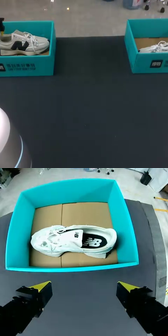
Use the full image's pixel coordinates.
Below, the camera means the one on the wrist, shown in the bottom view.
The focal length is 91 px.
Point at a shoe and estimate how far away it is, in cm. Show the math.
Location: (74, 242)
Endpoints: (73, 252), (74, 225)
Apparent size = sqrt((74 - 73)^2 + (252 - 225)^2) = 27 px
Physical size ≈ 7.5 cm
Distance = focal length * physical size / apparent size = 91 * 7.5 / 27 = 25.3 cm
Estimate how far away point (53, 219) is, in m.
0.359
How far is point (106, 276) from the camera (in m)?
0.324
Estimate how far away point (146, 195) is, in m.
1.338
